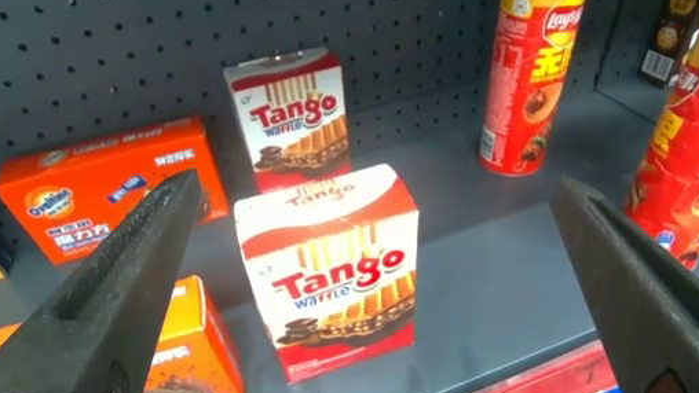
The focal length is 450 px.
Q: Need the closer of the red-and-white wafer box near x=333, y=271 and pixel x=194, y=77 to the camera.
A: the red-and-white wafer box near x=333, y=271
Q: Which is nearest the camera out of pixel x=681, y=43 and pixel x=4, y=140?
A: pixel x=4, y=140
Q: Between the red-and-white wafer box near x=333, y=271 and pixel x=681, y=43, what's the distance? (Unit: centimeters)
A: approximately 52.7 centimetres
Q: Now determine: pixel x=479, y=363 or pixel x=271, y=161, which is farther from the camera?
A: pixel x=271, y=161
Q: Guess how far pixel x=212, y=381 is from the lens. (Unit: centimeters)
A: approximately 27.7 centimetres
